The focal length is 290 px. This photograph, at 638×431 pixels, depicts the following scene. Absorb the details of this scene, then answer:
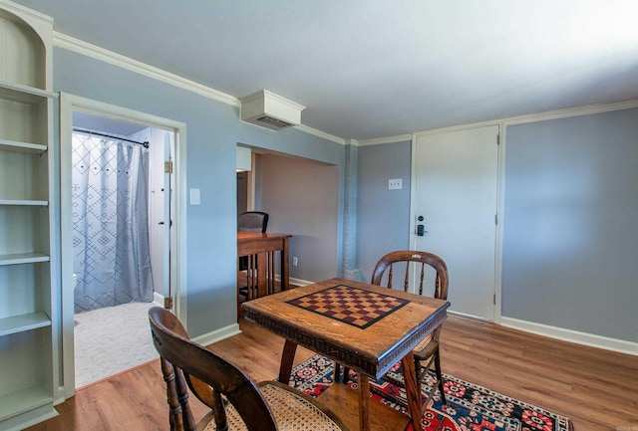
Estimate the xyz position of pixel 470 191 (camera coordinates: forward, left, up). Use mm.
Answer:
(3129, -1650, 261)

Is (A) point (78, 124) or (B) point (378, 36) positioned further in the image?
(A) point (78, 124)

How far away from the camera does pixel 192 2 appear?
1.35 meters

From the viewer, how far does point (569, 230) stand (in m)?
2.62

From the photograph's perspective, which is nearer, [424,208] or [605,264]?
[605,264]

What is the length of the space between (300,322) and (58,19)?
6.49 ft

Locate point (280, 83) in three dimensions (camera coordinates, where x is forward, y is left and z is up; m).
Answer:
(2.19, 0.29, 1.01)

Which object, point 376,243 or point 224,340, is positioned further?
point 376,243

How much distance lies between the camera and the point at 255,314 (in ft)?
4.33

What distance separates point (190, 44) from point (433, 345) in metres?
2.21

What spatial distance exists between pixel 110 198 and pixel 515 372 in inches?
166

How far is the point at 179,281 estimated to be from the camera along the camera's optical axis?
2207 mm

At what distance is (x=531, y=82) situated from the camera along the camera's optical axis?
82.4 inches

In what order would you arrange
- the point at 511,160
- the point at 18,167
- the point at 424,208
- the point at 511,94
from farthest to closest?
the point at 424,208 > the point at 511,160 > the point at 511,94 > the point at 18,167

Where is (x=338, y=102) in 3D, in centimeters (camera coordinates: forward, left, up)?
(254, -17, 101)

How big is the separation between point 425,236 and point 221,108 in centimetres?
259

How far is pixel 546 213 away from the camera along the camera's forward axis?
8.93ft

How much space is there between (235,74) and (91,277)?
2749 mm

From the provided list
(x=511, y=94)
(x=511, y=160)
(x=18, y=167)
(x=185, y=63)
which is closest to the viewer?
(x=18, y=167)

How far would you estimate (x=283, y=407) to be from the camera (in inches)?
40.2

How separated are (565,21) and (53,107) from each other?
108 inches

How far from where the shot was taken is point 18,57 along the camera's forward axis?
1.49 metres

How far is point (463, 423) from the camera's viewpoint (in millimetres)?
1564
